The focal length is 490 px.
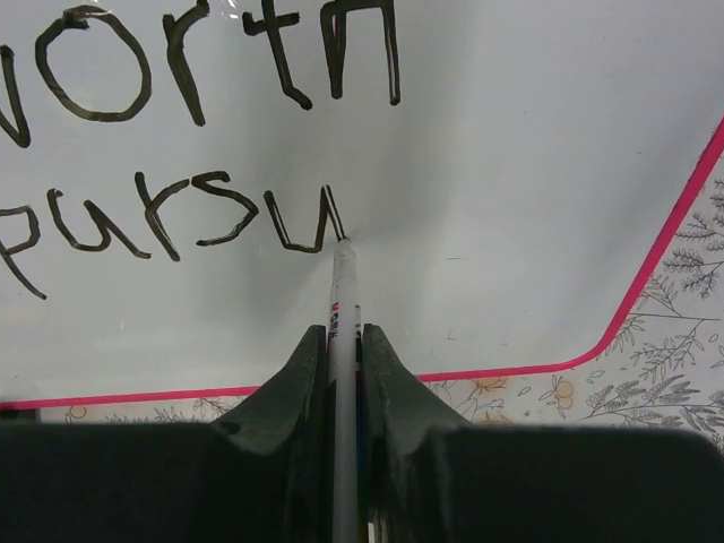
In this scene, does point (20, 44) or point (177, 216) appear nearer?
point (20, 44)

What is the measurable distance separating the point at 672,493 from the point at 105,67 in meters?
0.157

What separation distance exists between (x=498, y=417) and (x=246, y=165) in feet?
0.687

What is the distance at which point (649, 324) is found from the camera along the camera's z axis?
295mm

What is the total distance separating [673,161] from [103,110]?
7.56 inches

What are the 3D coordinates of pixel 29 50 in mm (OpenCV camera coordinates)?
(-91, -61, 130)

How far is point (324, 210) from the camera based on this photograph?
179 mm

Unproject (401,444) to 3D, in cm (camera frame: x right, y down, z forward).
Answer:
(0.5, 2.3, 6.5)

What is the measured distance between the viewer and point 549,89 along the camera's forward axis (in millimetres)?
155

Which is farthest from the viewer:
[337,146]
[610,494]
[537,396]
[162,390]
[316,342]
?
[537,396]

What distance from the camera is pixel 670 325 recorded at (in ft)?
0.969

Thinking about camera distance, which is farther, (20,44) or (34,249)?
(34,249)

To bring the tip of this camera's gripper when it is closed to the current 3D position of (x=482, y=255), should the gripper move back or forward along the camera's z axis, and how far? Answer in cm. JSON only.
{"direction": "forward", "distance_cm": 5.3}

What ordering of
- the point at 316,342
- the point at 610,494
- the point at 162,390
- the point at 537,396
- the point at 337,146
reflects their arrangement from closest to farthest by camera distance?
the point at 610,494
the point at 316,342
the point at 337,146
the point at 162,390
the point at 537,396

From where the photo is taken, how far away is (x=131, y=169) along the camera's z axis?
0.520ft

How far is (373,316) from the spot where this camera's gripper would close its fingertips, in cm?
7.4

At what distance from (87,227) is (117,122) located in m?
0.045

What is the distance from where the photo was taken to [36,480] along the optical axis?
31 mm

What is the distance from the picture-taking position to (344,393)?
107mm

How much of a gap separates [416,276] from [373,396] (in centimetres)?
11.8

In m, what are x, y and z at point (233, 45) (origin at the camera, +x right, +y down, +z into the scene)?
(-0.036, -0.063, 0.136)

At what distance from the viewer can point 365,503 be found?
86 millimetres

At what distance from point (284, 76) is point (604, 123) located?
10.6 centimetres

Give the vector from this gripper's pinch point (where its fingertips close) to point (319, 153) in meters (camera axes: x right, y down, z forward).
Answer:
(-0.009, -0.059, 0.014)

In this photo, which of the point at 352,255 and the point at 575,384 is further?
the point at 575,384

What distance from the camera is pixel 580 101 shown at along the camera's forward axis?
0.520 feet

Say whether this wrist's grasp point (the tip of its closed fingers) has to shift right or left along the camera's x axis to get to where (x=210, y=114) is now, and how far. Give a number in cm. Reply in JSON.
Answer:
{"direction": "left", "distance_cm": 4.1}
